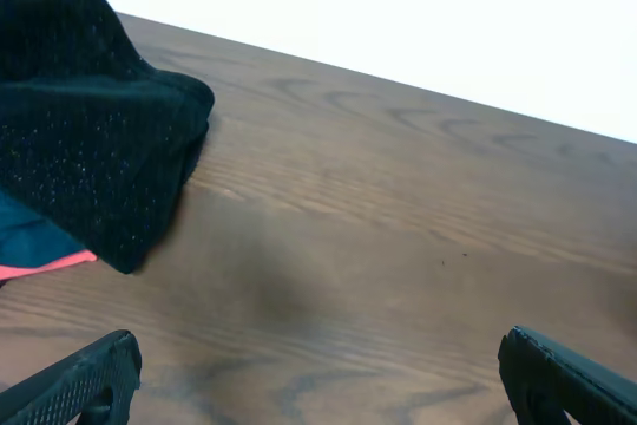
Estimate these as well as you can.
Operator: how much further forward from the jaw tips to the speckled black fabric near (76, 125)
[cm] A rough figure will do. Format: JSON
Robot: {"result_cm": 25}
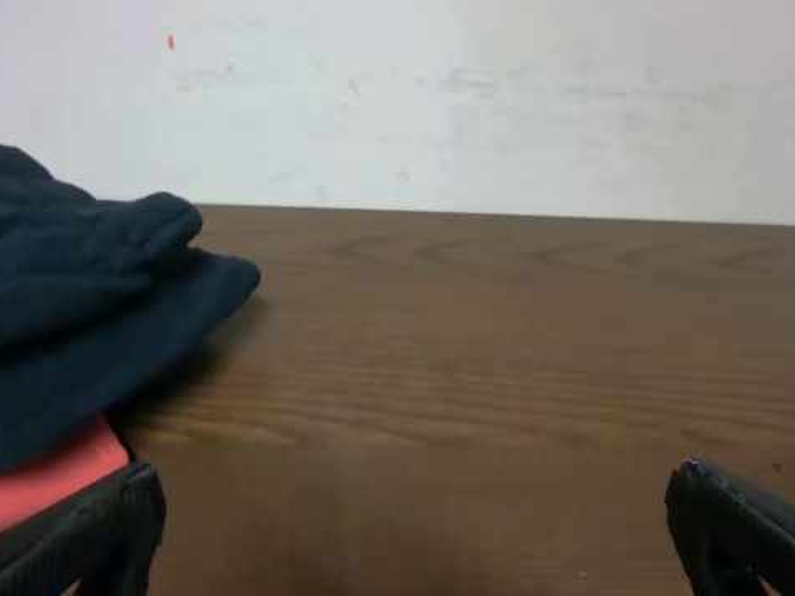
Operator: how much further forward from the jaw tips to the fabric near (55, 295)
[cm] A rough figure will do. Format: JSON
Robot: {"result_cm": 16}
